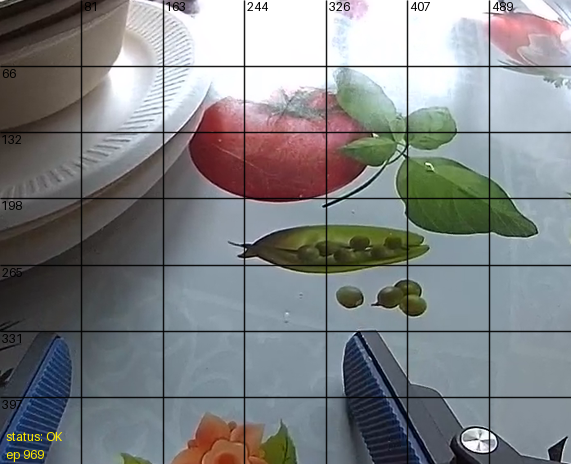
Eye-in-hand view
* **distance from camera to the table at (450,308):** 140 millimeters
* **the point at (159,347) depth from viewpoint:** 133 millimeters
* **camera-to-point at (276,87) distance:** 207 millimeters
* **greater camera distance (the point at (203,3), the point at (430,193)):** the point at (203,3)
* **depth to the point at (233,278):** 148 millimeters
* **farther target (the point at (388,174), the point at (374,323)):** the point at (388,174)
